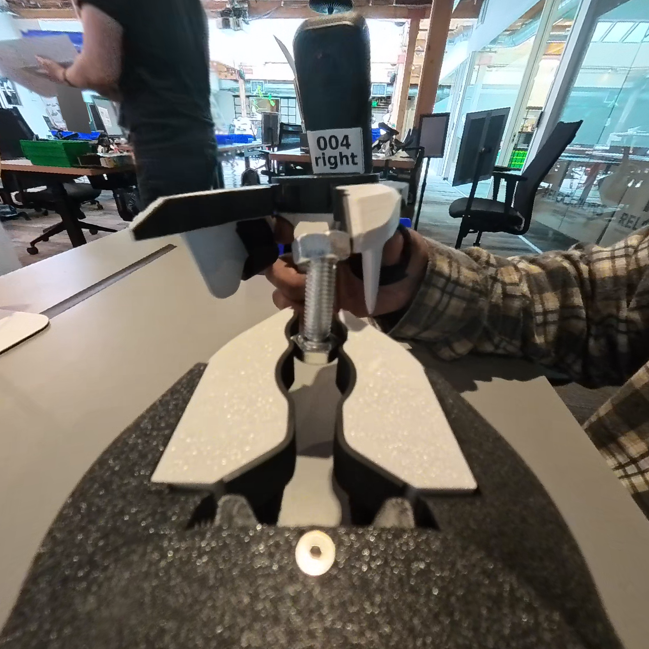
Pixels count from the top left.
| distance camera to the silver bolt at pixel (x=319, y=287) | 10.1 centimeters |
| the nut at pixel (x=314, y=345) ↔ the grey table at pixel (x=66, y=388) distance | 29.6 centimeters |
| spatial distance the spot at pixel (x=55, y=300) to the person at pixel (x=155, y=85) | 113.5 centimeters |
| foreground pick, the grey table at pixel (x=66, y=388) vs the person at pixel (x=155, y=85) | The grey table |
| measured depth of the nut at pixel (x=314, y=345) | 10.9 centimeters |
| the spot at pixel (x=525, y=35) depth estimate | 440.0 centimeters |
| the spot at pixel (x=354, y=351) z-depth | 10.1 centimeters |
